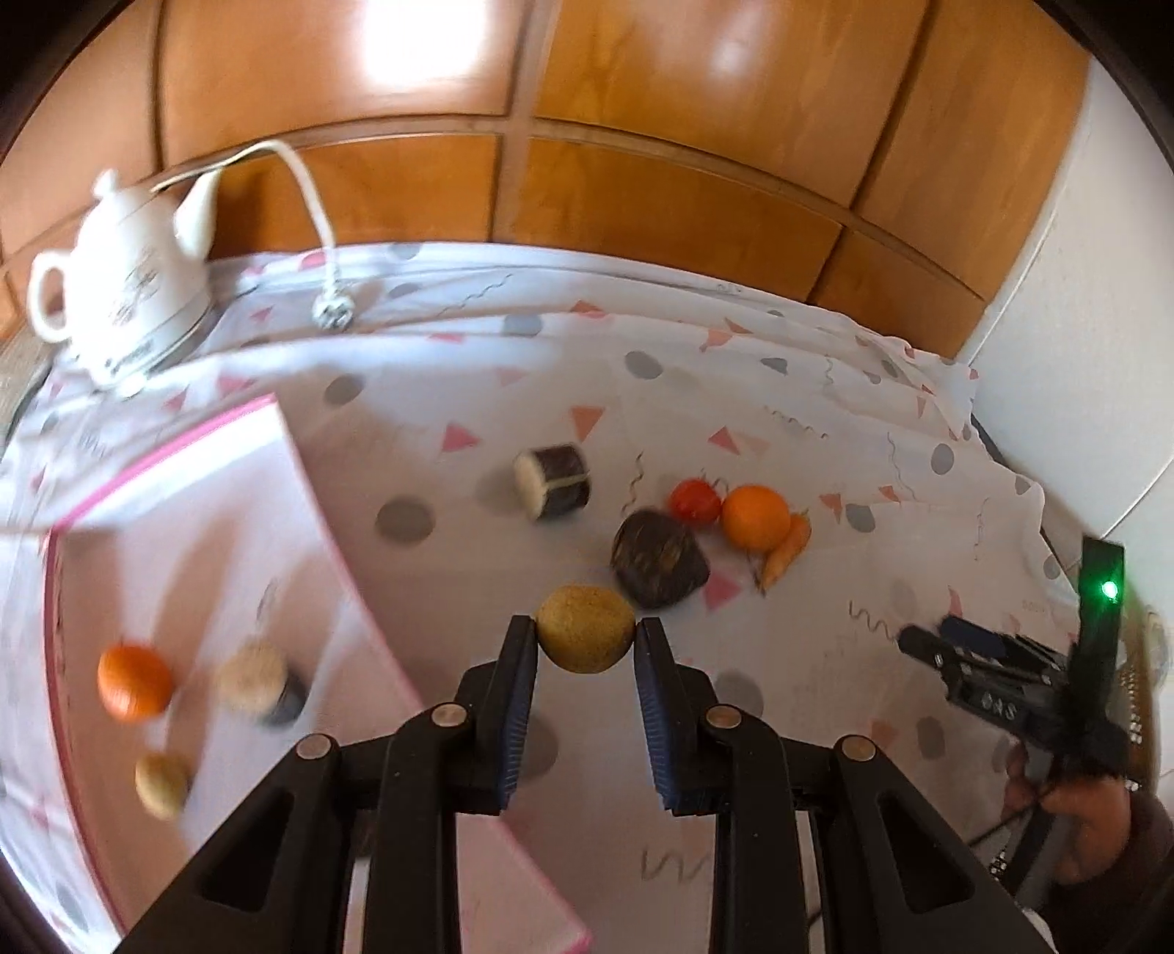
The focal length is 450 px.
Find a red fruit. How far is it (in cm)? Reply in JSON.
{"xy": [695, 501], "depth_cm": 24.3}
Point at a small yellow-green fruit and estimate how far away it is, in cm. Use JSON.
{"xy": [585, 624], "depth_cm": 11.0}
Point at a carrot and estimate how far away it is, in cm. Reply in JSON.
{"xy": [784, 555], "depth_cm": 24.4}
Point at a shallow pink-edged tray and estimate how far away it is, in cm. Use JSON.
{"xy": [205, 548], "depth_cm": 17.6}
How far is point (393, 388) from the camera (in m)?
0.269
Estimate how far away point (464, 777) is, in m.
0.062
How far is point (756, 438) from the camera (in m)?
0.324
